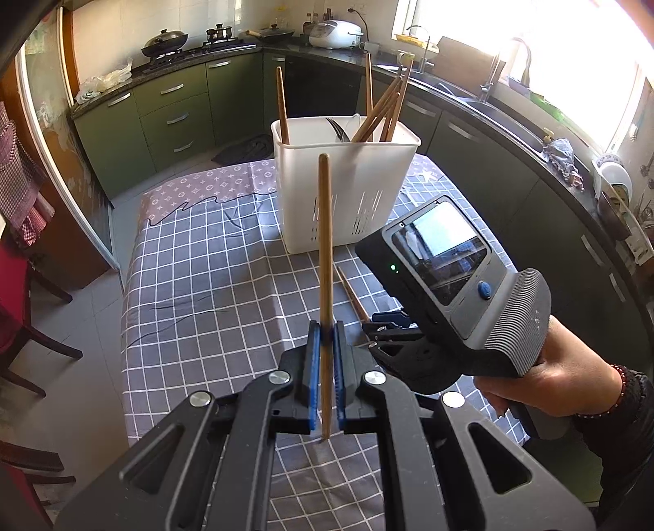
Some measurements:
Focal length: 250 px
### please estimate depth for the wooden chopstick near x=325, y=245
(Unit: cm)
11.4

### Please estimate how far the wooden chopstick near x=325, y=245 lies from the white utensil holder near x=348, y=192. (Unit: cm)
15.5

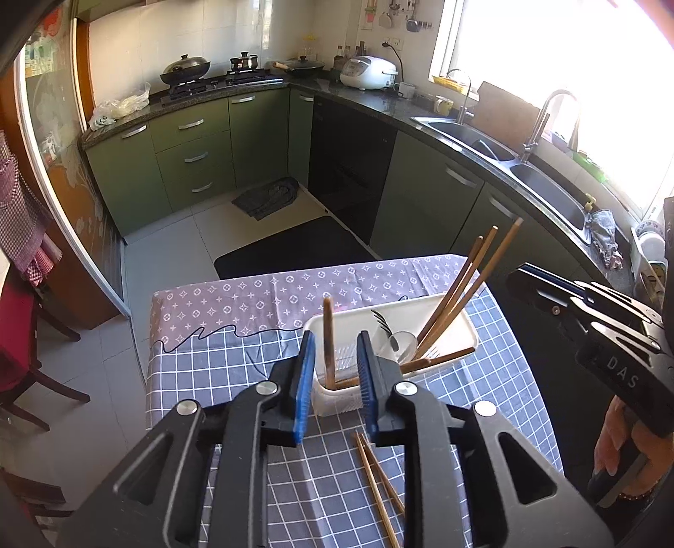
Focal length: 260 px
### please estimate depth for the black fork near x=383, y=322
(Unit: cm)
21.5

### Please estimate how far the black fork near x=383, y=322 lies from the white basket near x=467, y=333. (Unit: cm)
7.9

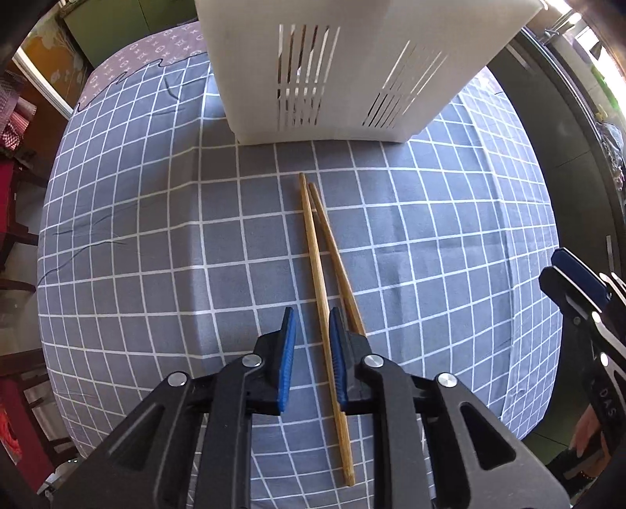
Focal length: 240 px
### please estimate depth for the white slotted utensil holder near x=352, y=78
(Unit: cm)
9.2

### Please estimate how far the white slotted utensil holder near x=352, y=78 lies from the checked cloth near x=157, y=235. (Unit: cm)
14.8

